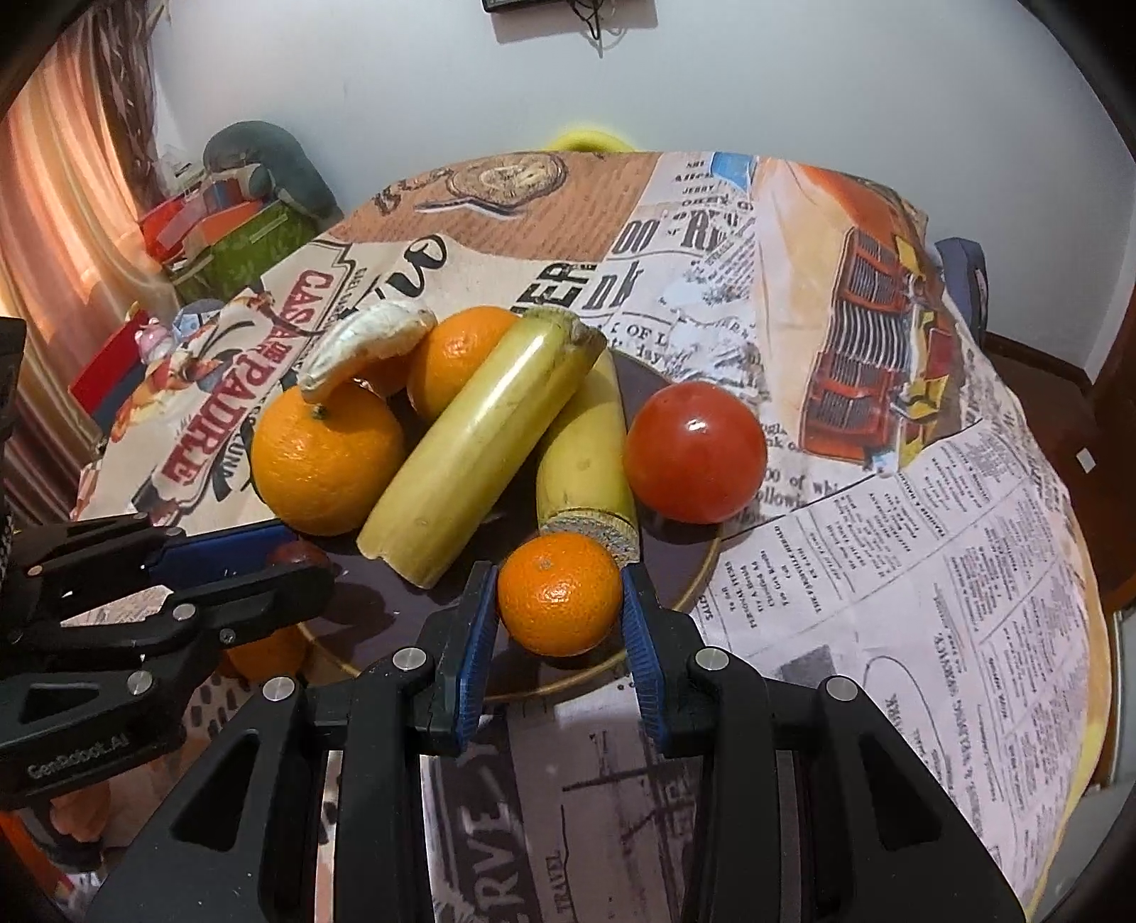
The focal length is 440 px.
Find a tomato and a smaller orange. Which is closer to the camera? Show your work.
Tomato: at (696, 444), depth ~ 13.0 cm
Smaller orange: at (558, 588), depth ~ 10.2 cm
Compare the depths: 10.2 < 13.0
Closer to the camera: smaller orange
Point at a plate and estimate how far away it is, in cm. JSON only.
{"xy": [376, 613], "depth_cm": 15.0}
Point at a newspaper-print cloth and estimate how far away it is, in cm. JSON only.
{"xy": [909, 546], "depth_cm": 13.4}
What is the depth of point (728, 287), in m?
0.251
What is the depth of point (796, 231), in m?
0.261
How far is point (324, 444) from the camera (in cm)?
14.6
